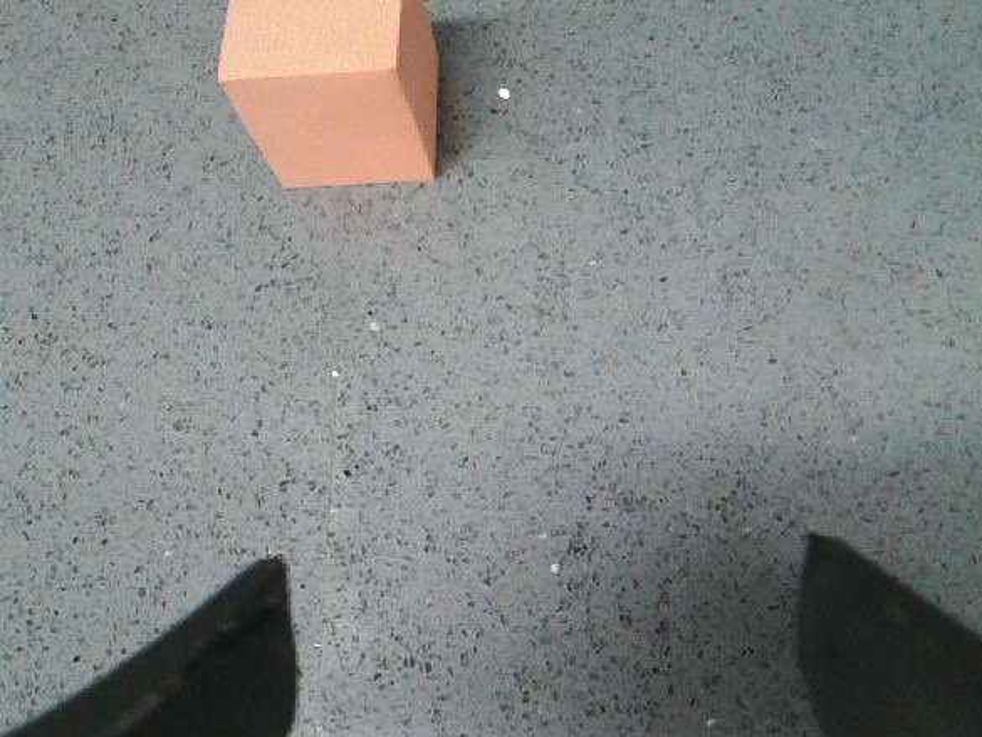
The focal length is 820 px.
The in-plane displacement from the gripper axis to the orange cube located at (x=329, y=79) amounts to 7.1 cm to the left and 6.8 cm up.
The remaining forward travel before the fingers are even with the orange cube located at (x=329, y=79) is 19.2 cm.
